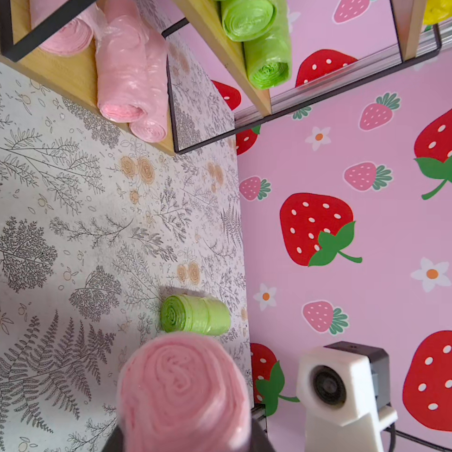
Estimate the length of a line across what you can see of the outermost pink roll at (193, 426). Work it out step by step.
True span ~ 3.3 cm
Edges: (121, 426), (250, 426)
Span in pixels = 250 - 121 = 129 px
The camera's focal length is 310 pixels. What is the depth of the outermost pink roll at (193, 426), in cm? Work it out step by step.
Distance from the camera = focal length * true span / span in pixels = 310 * 3.3 / 129 = 7.9 cm
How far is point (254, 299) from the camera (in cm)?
75.8
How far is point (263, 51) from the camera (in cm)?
33.4
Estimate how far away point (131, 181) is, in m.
0.419
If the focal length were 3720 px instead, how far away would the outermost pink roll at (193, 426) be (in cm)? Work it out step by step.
Distance from the camera = focal length * true span / span in pixels = 3720 * 3.3 / 129 = 95.2 cm
